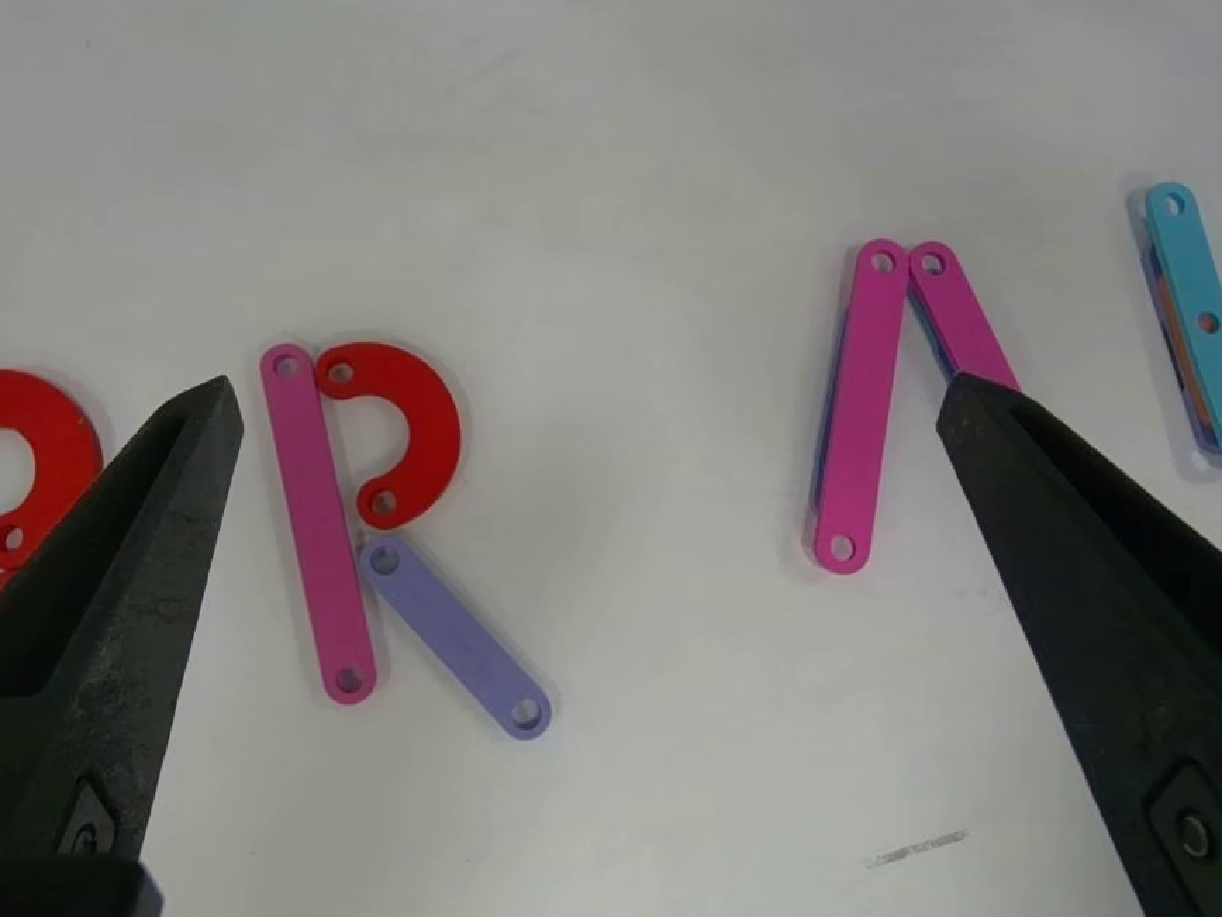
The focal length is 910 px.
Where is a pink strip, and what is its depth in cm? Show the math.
Pixel: (289, 381)
Edges: (282, 344), (354, 702)
Size in pixels = sqrt((354 - 282)^2 + (702 - 344)^2) = 365 px
Physical size: about 13.1 cm
Distance = focal length * physical size / size in pixels = 910 * 13.1 / 365 = 32.7 cm
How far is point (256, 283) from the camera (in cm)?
34.6
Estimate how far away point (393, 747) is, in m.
0.309
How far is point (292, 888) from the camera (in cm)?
29.7
